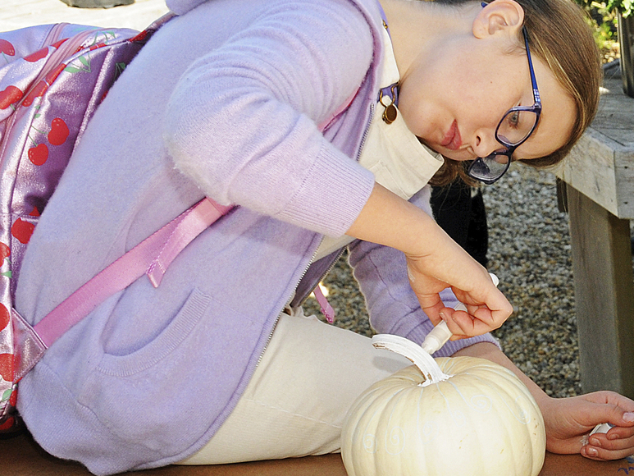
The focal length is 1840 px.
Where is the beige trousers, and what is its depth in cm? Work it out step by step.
Position in the image: (297, 394)
Edges: (179, 463), (366, 337)
Apparent size = √((366 − 179)² + (463 − 337)²) = 225 px
True size ≈ 20.0 cm
Distance from the camera = focal length × true size ÷ apparent size = 1840 × 20.0 ÷ 225 = 163.6 cm
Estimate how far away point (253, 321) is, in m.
1.59
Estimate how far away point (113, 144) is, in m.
1.58
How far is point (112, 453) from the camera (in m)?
1.60
